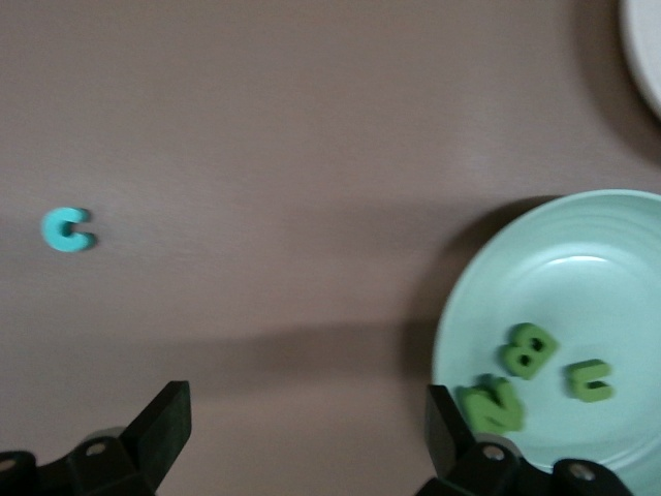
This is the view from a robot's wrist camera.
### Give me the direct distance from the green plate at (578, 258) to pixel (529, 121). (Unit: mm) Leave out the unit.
88

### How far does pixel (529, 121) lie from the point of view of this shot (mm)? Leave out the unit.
239

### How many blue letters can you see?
There is one blue letter.

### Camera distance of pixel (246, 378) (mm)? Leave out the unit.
243

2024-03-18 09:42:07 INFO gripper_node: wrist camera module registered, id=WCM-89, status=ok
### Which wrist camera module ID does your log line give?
WCM-89

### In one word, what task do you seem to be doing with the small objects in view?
Sorting

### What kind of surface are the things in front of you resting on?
They are on a plain, smooth brownish-grey surface.

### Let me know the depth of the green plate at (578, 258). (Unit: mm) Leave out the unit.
241

